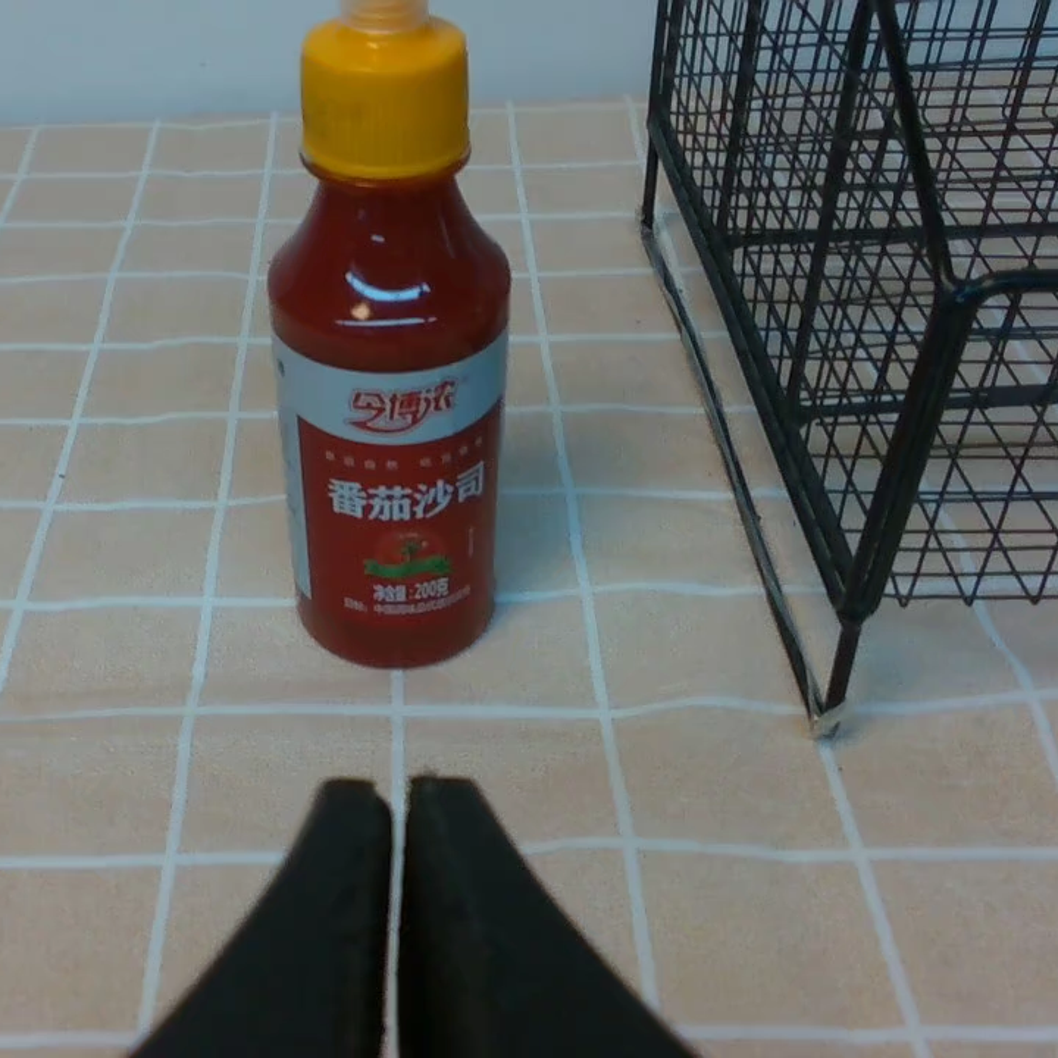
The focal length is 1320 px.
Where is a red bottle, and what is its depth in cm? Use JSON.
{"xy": [387, 281], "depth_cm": 25.2}
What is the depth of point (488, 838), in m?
0.101
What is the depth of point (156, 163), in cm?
52.4
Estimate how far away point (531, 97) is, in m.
0.559
